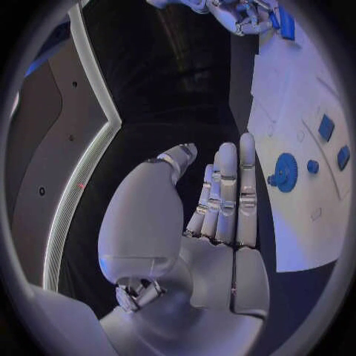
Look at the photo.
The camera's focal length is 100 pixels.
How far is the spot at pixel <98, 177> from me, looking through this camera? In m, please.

0.829

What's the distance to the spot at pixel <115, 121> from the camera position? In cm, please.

116.8

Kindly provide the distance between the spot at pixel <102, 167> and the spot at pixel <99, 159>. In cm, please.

16.7

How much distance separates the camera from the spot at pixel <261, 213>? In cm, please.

23.9

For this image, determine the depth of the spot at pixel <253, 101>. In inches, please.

10.0

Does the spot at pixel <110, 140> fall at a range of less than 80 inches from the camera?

yes

